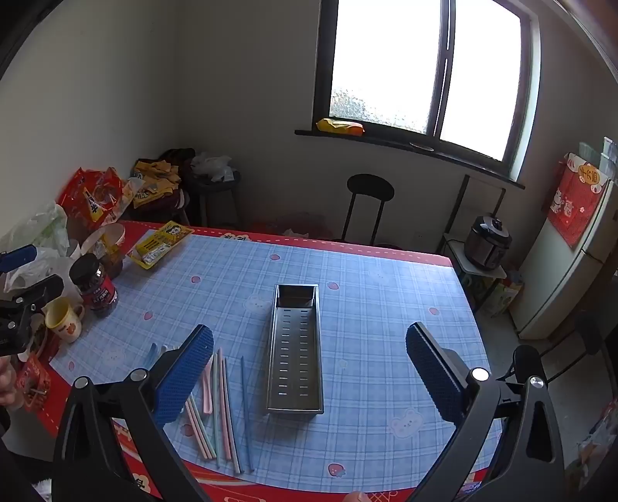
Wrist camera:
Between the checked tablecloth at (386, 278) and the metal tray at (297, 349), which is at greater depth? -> the checked tablecloth
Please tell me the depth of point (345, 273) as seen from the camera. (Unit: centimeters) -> 62.5 cm
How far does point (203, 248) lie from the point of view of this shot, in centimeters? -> 66.7 cm
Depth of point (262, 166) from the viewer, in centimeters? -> 131.1 cm
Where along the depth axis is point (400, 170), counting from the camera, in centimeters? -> 123.2 cm
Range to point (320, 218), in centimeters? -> 149.1 cm
